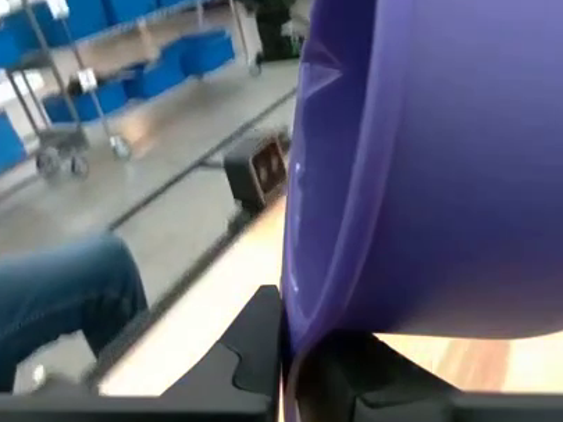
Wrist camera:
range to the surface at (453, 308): 0.076 m
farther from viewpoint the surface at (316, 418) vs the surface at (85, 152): The surface at (85, 152)
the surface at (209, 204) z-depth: 2.100 m
